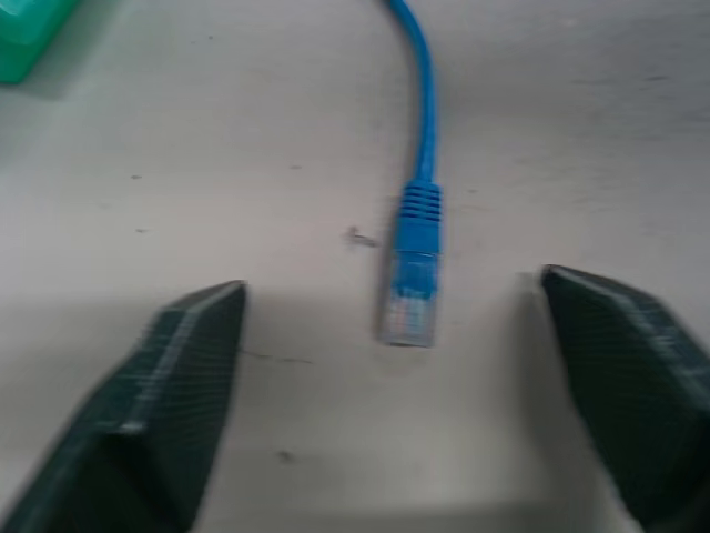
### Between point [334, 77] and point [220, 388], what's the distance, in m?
0.090

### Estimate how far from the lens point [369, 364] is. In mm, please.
97

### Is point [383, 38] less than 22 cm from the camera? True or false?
true

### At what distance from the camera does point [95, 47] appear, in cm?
13.2

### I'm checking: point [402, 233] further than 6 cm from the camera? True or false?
true

